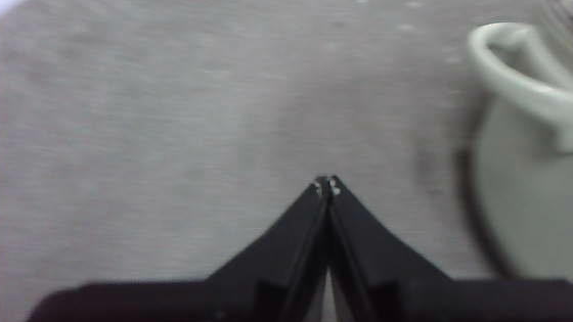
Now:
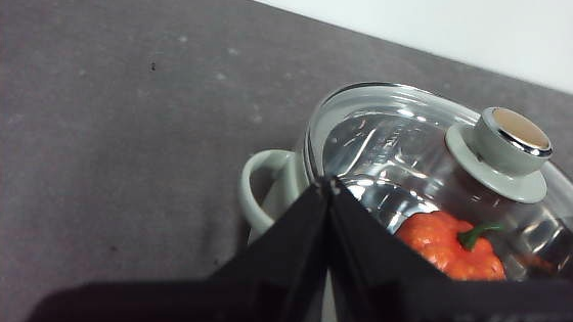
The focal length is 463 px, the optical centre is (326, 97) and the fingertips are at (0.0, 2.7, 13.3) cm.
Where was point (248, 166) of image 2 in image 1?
[477, 37]
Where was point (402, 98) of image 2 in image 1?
out of view
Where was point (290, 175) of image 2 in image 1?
[534, 47]
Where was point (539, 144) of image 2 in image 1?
out of view
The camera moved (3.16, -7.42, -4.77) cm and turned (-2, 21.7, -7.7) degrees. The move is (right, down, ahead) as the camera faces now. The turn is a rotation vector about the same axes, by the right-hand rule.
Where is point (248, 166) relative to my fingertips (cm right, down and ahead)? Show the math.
Same point in image 1: (477, 37)
Lens distortion: small
With the camera's turn undone = (477, 37) rotated by (2, -21.7, 7.7) degrees = (305, 32)
Parallax in y = 32 - 166 = -134 px
Pixels from centre = 32 - 97 = -65 px
Depth = (focal length × move down - pixels from centre × move ahead) / parallax = (463 × (-7.42) - (-65) × (-4.77)) / (-134) = (-3435.46 - 310.05) / (-134) = -3745.51 / (-134) = 28.0 cm
Right of the camera = (x - centre x) × depth / focal length = (248 - 326) × 28.0 / 463 = -4.7 cm
Down from the camera = (y - centre y) × depth / focal length = (166 - 97) × 28.0 / 463 = 4.2 cm
From the fingertips = (right, down, depth) - fingertips = (-4.7, 4.2, 28.0) - (0.0, 2.7, 13.3) = (-4.7, 1.5, 14.7) cm
Would closing now pinch that exact spot? no
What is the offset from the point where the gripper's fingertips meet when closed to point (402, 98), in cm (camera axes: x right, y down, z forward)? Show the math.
Same point in image 1: out of view, so can't triangulate
Depth by eye ≈ 39.3 cm
Right of the camera = (x - centre x) × depth / focal length = (402 - 326) × 39.3 / 463 = 6.5 cm
Down from the camera = (y - centre y) × depth / focal length = (98 - 97) × 39.3 / 463 = 0.1 cm
From the fingertips = (right, down, depth) - fingertips = (6.5, 0.1, 39.3) - (0.0, 2.7, 13.3) = (6.5, -2.6, 26.0) cm
Would closing now pinch that exact spot? no
